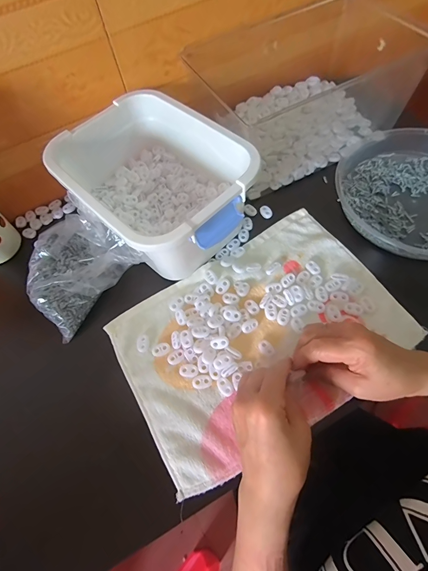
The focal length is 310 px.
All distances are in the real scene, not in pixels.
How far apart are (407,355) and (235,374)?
18.2 centimetres

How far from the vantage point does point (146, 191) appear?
49.1cm

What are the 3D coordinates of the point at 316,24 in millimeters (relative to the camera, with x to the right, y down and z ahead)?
(172, -437, 526)

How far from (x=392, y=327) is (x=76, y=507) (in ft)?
1.500

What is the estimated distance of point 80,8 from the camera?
367 mm

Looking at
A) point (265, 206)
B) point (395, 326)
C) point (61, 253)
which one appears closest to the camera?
point (395, 326)

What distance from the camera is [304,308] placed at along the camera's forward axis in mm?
391

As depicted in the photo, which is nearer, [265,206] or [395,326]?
[395,326]

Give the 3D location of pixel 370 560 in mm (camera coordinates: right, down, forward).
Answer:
(125, 220, 247)

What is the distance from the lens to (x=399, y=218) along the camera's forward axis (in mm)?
450

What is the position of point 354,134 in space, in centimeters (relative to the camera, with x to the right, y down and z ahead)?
(23.8, -25.5, 53.0)

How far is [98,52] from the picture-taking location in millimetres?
408

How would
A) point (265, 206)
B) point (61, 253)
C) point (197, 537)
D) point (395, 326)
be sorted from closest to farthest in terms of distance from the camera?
point (395, 326) → point (61, 253) → point (265, 206) → point (197, 537)

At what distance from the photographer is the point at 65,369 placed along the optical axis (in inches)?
19.80

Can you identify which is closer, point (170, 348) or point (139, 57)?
point (170, 348)

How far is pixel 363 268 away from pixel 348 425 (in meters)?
0.235

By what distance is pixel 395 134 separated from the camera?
512 millimetres

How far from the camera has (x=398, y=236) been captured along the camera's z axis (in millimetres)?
437

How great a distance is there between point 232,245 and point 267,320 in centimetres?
12.4

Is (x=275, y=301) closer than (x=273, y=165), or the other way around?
(x=275, y=301)

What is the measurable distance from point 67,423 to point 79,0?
1.787ft

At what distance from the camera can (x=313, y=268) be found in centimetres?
41.7

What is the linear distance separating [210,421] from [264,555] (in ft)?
0.402
